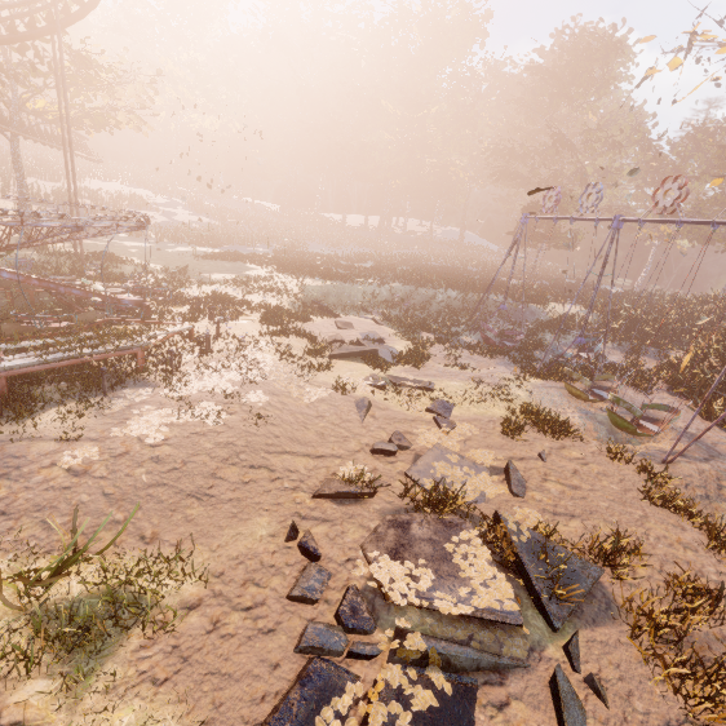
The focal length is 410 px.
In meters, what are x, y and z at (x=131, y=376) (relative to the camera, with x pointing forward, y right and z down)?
(11.10, -6.36, 0.39)

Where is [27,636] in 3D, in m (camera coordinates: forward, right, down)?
(4.49, -3.81, 3.10)

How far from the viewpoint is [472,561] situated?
6481 millimetres

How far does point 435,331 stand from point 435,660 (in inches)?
630

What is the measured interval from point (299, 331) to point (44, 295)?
449 inches

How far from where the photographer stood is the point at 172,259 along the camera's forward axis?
28903mm

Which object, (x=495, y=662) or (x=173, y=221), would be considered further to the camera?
(x=173, y=221)

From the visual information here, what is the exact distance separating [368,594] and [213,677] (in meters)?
2.24

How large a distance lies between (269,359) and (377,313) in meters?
11.6

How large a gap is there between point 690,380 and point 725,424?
3.80m

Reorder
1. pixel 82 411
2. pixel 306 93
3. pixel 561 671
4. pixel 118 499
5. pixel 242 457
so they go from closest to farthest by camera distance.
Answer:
pixel 561 671 < pixel 118 499 < pixel 242 457 < pixel 82 411 < pixel 306 93

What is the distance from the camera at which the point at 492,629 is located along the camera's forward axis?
5.62 meters

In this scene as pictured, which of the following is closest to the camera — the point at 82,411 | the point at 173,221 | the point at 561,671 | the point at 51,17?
the point at 561,671

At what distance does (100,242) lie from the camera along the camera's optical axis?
105 ft

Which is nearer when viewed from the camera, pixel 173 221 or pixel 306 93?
pixel 173 221

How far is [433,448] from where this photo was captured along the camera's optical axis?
979 cm

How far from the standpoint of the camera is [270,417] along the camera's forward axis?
9972mm

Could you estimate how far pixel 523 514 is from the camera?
25.8 feet

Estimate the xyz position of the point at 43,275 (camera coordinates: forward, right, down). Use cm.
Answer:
(1905, -1507, -407)

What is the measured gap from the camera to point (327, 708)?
4387mm

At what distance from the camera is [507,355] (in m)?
19.8

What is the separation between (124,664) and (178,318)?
13074mm

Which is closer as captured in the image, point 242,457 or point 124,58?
point 242,457
